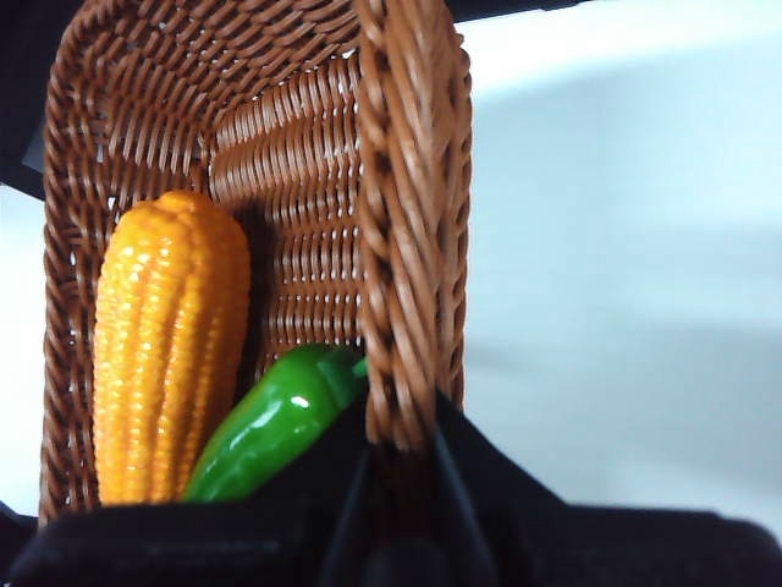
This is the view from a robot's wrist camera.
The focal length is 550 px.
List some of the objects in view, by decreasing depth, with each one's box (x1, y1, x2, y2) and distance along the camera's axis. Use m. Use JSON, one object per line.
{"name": "yellow corn cob", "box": [93, 191, 249, 505], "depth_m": 0.182}
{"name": "green chili pepper", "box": [183, 344, 367, 501], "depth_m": 0.148}

